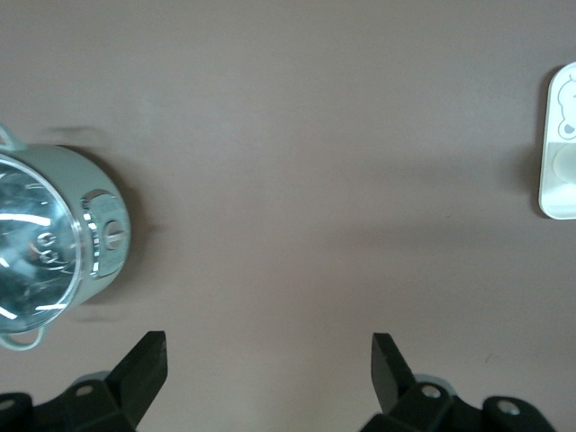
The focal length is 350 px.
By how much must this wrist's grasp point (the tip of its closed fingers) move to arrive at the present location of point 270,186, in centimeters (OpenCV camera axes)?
(-2.1, -11.3, 37.4)

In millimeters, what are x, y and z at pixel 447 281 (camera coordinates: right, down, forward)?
(251, 98, 556)

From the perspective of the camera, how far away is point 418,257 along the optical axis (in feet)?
1.807

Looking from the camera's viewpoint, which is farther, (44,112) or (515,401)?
(44,112)

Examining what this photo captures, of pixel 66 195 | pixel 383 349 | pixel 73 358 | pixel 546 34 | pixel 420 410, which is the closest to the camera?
pixel 420 410

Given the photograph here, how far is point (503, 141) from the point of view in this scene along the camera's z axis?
51.0 cm

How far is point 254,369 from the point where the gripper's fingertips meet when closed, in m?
0.485

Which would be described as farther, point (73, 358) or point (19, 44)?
point (73, 358)

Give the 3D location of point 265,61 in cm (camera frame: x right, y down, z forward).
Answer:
(-3.6, -22.9, 50.2)

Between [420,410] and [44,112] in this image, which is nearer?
[420,410]

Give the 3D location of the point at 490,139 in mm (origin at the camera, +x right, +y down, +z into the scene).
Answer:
(295, -118, 510)

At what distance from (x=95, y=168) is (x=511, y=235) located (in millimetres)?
640

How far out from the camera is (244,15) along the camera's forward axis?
0.491m

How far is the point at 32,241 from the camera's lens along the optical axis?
0.480 metres

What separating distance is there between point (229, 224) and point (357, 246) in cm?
20.6

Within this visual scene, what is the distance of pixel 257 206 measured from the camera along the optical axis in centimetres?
54.6

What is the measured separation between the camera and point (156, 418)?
0.635 m

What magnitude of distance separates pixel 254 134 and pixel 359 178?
0.172 m

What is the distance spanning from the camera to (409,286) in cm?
56.1

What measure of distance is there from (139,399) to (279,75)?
0.469 m

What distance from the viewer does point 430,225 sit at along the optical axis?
540mm

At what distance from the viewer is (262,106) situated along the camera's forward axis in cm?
51.5

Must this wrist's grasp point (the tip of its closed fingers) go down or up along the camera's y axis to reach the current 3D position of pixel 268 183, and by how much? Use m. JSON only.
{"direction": "up", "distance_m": 0.119}

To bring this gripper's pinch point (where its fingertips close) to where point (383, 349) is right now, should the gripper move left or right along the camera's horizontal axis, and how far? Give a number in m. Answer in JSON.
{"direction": "right", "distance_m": 0.046}

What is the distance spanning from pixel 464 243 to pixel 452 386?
254 mm

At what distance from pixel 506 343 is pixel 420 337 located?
14.2 centimetres

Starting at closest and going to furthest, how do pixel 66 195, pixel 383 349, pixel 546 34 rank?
1. pixel 383 349
2. pixel 66 195
3. pixel 546 34
